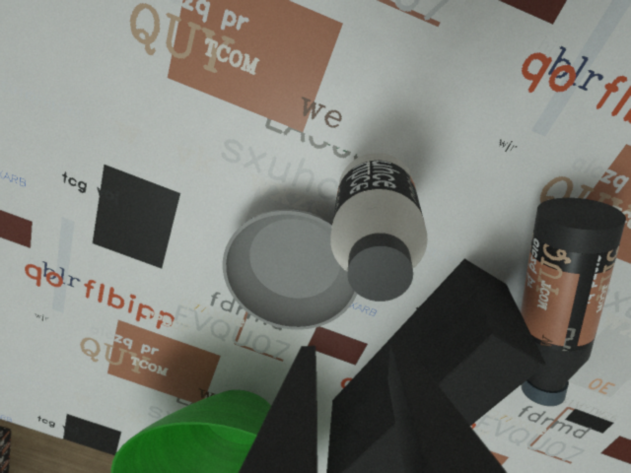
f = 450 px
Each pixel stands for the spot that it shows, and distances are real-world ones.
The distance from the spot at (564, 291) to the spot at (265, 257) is 7.6 inches.
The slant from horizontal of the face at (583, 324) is 12°.
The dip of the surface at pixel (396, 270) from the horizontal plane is 0°.
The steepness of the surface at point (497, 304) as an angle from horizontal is 90°.
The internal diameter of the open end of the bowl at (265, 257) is 3.5 inches.
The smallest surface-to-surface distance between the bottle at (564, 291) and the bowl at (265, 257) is 4.2 inches.
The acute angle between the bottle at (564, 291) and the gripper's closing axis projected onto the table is 87°.
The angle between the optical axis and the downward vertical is 28°.
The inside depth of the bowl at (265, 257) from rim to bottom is 0.7 inches.
